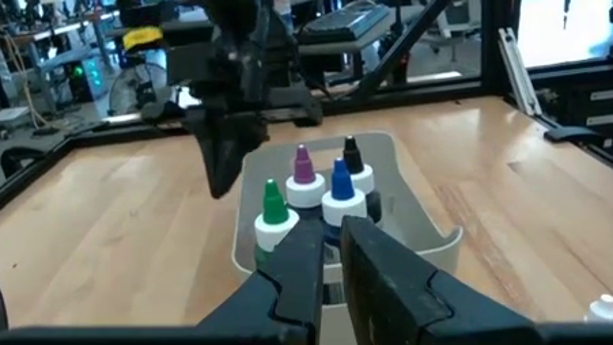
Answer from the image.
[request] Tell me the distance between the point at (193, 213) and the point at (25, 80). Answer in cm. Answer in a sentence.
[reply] The straight-line distance between the point at (193, 213) and the point at (25, 80) is 391.0 cm.
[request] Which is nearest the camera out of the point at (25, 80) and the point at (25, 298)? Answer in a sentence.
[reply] Between the point at (25, 298) and the point at (25, 80), the nearer to the camera turns out to be the point at (25, 298).
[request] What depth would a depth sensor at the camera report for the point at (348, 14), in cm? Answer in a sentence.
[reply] The camera is separated from the point at (348, 14) by 114.3 cm.
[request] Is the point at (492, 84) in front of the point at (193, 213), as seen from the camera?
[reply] No
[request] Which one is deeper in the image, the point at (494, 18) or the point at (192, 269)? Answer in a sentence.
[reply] Of the pair the point at (192, 269) and the point at (494, 18), the one farther out is the point at (494, 18).
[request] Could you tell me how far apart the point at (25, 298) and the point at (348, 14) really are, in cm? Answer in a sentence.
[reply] The point at (25, 298) and the point at (348, 14) are 99.2 cm apart.
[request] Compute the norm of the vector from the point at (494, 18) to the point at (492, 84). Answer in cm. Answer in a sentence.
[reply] The direct distance between the point at (494, 18) and the point at (492, 84) works out to 10.3 cm.
